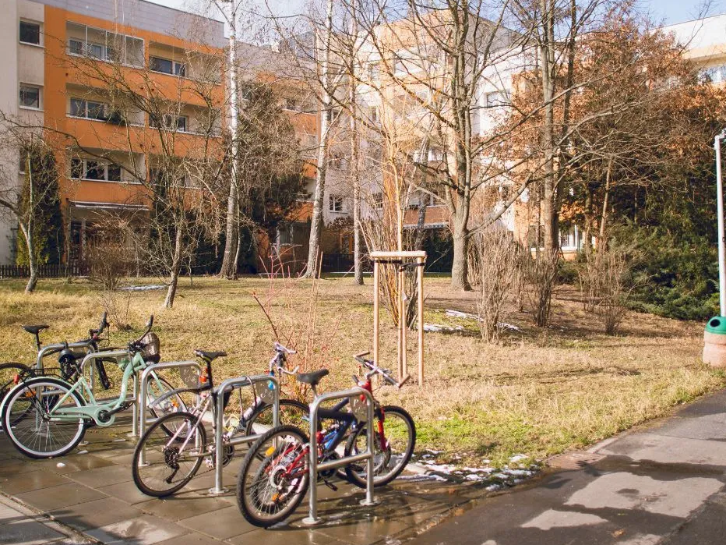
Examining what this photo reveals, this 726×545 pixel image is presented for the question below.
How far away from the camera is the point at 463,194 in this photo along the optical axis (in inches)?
635

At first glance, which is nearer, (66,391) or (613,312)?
(66,391)

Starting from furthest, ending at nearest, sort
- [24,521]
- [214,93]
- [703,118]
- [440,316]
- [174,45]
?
1. [174,45]
2. [703,118]
3. [214,93]
4. [440,316]
5. [24,521]

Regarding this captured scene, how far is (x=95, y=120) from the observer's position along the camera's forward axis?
32939 mm

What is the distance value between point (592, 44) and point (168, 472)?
19.9 meters

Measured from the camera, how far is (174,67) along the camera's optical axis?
1386 inches

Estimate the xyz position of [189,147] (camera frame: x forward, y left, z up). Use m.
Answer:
(19.33, 4.52, 3.26)

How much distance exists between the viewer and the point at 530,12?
16269 mm

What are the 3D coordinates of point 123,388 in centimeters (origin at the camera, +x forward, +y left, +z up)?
(705, 224, -108)

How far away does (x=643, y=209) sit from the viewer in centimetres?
2389

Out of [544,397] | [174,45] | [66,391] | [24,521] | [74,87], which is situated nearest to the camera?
[24,521]

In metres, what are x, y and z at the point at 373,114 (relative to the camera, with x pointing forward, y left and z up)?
(17.76, -0.26, 3.84)

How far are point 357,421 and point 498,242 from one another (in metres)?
8.51

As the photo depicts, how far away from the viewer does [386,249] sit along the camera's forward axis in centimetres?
1211

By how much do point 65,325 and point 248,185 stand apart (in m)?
8.51

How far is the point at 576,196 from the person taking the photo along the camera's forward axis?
81.7 ft

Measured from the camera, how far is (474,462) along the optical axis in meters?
6.46

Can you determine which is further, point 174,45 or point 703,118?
point 174,45

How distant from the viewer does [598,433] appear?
741 centimetres

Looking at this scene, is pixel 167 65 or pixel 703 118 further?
pixel 167 65

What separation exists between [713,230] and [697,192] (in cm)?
140

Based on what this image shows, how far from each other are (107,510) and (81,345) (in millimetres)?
2727

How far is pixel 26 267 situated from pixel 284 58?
52.6 feet
